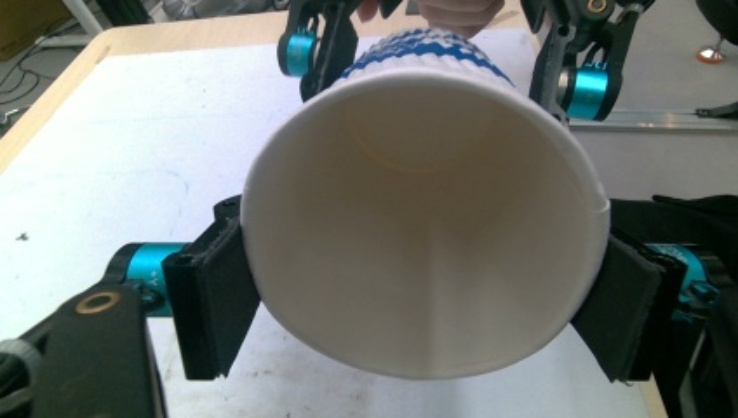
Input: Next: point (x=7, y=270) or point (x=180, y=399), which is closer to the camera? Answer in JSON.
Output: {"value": "point (x=180, y=399)"}
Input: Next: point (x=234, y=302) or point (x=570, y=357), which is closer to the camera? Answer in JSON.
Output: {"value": "point (x=234, y=302)"}
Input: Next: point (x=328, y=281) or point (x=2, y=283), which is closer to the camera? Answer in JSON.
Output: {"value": "point (x=328, y=281)"}
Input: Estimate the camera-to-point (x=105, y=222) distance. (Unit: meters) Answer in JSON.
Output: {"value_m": 0.303}
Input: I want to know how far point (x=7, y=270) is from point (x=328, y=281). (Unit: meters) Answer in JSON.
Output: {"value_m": 0.324}
